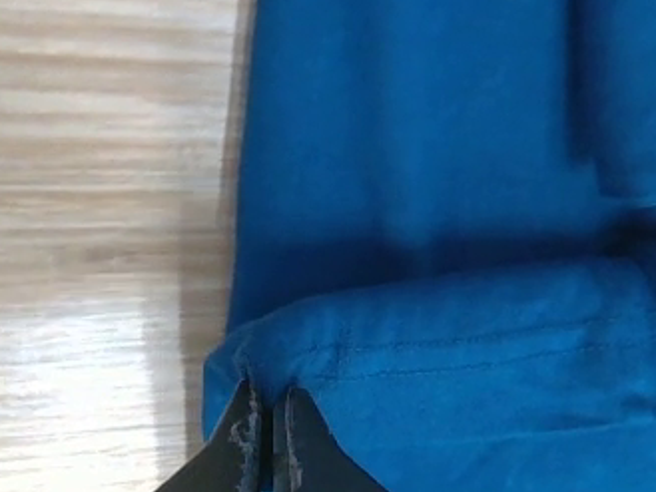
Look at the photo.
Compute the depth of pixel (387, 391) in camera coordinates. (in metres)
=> About 0.17 metres.
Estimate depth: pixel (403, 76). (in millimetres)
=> About 165 millimetres.
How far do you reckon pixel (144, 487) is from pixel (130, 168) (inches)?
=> About 3 inches.
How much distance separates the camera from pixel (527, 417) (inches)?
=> About 7 inches.
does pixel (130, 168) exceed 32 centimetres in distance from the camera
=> No.
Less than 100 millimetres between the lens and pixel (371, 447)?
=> No.
